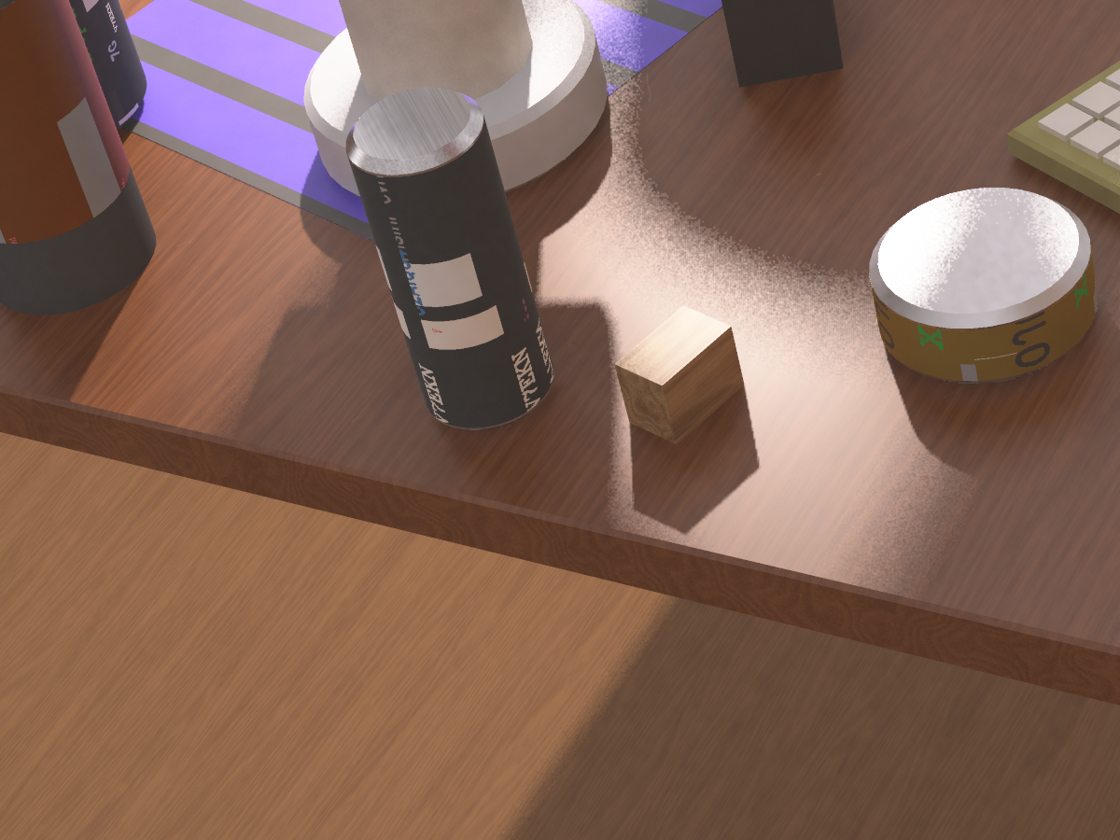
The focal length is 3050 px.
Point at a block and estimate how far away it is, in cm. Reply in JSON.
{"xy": [679, 374], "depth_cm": 115.8}
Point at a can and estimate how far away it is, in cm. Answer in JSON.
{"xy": [451, 257], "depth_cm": 114.2}
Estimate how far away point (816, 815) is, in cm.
195.5
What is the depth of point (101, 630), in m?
2.235
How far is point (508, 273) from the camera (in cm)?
116.2
